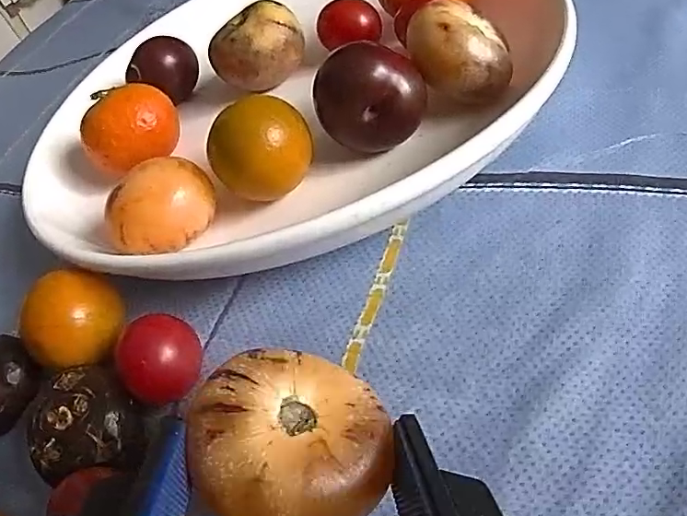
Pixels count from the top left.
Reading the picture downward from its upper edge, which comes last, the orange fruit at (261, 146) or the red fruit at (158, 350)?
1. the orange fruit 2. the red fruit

2

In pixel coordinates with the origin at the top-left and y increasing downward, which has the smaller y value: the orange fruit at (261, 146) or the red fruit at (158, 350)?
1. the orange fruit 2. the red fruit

1

